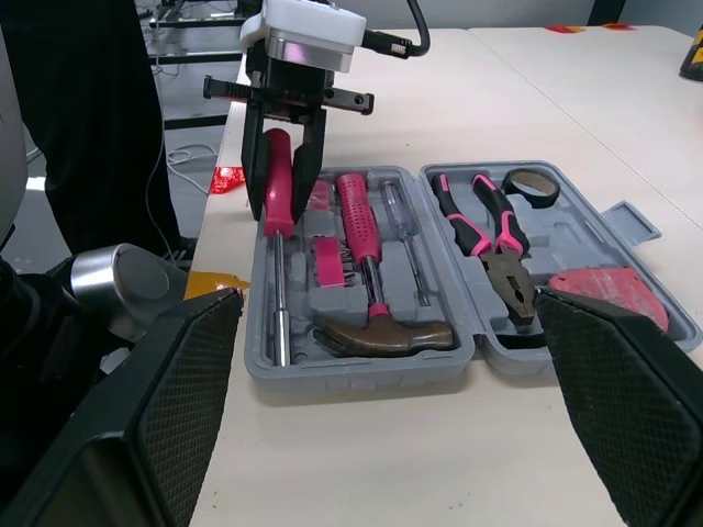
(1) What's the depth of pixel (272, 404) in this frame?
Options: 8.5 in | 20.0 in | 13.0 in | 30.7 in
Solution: 8.5 in
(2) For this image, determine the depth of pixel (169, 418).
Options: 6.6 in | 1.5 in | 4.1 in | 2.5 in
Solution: 2.5 in
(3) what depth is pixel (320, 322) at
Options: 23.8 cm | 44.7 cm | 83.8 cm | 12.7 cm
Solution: 23.8 cm
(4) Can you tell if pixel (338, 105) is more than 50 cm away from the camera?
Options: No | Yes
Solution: No
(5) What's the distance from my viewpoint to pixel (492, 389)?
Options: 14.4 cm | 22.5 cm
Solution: 22.5 cm
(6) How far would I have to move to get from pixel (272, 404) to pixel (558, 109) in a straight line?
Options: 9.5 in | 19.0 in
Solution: 19.0 in
